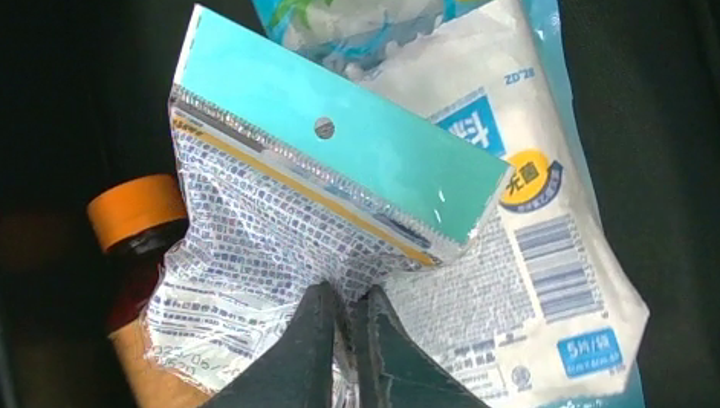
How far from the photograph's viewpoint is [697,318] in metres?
0.21

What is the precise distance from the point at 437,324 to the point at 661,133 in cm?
10.1

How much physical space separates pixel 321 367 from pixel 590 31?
0.17m

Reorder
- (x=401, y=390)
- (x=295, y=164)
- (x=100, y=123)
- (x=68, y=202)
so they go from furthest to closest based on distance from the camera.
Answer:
(x=100, y=123) → (x=68, y=202) → (x=295, y=164) → (x=401, y=390)

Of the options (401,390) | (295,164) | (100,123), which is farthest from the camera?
(100,123)

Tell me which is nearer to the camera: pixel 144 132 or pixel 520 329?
pixel 520 329

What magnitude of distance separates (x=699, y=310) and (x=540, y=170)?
0.273ft

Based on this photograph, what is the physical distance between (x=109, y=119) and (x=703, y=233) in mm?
208

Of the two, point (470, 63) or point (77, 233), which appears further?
point (77, 233)

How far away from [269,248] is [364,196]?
0.086 ft

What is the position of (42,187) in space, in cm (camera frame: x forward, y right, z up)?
(19.4, -9.4, 0.5)

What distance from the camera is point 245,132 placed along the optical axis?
0.14m

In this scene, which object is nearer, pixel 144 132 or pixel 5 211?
pixel 5 211

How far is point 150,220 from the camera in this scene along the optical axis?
0.20 m

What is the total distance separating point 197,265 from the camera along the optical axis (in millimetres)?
154

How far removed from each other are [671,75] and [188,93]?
0.16 m

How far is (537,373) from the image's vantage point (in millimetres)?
184

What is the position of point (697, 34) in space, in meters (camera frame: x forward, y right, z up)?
(0.215, 0.109, 0.055)

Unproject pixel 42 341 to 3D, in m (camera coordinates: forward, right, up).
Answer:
(0.174, -0.085, -0.037)

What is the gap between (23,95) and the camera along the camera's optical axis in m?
0.20

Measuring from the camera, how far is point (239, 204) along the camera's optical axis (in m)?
0.15

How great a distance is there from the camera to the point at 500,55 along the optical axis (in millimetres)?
181

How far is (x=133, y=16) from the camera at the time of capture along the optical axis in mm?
243
